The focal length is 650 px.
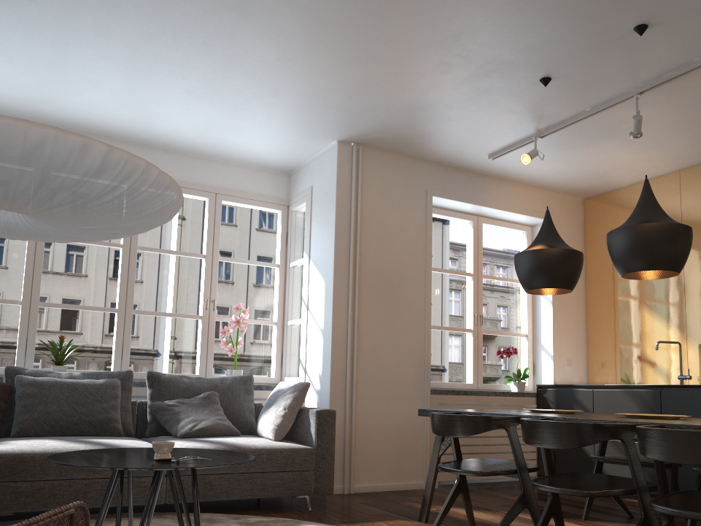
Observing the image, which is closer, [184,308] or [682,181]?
[682,181]

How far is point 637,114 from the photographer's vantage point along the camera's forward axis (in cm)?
425

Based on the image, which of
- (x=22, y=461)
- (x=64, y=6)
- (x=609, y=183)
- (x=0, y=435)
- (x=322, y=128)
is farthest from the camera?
(x=609, y=183)

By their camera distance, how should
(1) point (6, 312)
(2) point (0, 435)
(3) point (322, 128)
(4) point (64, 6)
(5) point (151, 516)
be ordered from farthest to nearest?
1. (1) point (6, 312)
2. (3) point (322, 128)
3. (2) point (0, 435)
4. (4) point (64, 6)
5. (5) point (151, 516)

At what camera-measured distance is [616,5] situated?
344 cm

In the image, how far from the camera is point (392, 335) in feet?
17.3

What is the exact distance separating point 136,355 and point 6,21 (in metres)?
54.8

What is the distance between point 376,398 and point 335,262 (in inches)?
44.7

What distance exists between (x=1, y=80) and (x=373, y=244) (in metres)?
2.90

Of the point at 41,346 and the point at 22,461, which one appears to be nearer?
the point at 22,461

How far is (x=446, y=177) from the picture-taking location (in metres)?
5.81

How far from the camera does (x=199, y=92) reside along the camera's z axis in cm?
453

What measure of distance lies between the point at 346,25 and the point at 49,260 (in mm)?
57934

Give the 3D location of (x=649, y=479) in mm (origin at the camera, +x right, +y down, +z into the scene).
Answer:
(2267, 1641, 4789)

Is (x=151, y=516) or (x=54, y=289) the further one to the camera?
(x=54, y=289)

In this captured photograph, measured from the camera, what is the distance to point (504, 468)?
3.26 meters

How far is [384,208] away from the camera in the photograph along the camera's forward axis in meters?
5.43

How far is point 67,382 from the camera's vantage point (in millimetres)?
4221

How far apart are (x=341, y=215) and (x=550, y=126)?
173 cm

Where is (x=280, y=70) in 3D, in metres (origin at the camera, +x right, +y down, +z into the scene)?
(-0.45, -1.22, 4.20)

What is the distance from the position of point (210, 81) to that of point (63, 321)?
56.0m

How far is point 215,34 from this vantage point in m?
3.82

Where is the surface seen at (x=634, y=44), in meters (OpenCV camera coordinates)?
(1.63, -1.25, 3.79)
